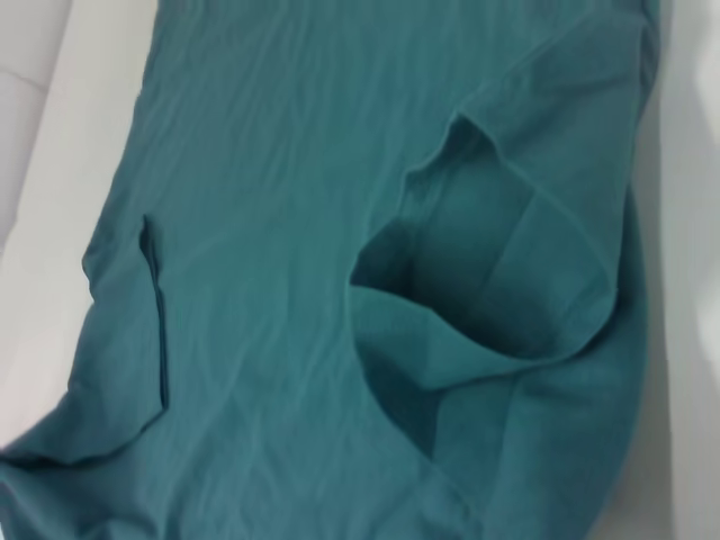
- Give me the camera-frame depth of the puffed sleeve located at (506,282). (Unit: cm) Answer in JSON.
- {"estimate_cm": 26.8}
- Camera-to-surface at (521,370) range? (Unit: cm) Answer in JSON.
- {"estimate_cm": 24.9}
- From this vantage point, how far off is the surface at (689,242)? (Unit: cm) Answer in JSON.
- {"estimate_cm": 22.8}
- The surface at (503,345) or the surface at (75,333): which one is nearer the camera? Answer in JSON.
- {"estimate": "surface at (503,345)"}
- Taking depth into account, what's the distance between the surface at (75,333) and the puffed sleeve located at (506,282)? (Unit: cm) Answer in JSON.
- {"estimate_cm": 46.9}
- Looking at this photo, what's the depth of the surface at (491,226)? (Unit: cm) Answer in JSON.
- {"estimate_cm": 28.3}
